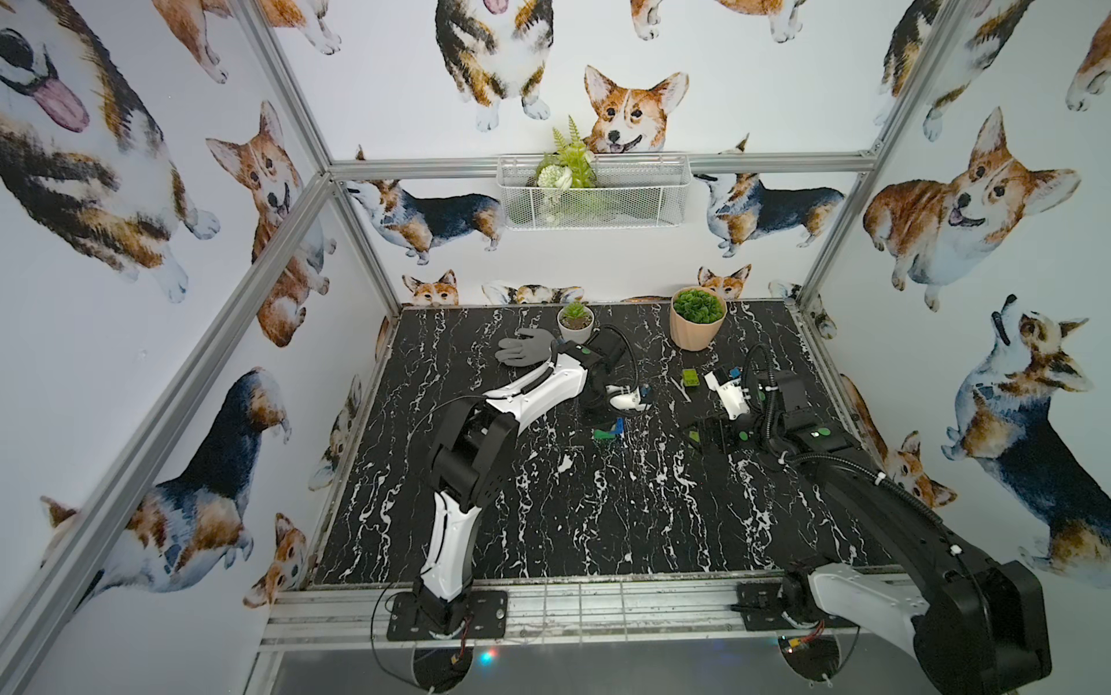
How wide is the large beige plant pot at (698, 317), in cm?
13.6
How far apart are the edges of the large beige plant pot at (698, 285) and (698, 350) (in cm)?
16.5
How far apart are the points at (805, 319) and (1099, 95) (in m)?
0.748
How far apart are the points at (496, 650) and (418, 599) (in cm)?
21.1
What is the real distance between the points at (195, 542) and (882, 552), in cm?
113.8
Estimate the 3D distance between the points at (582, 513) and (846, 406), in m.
0.711
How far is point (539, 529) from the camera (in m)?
0.848
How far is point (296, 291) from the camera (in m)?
0.844
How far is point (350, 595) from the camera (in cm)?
79.7
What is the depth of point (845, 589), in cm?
58.7
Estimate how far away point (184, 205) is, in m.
0.608
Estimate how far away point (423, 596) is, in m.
0.650
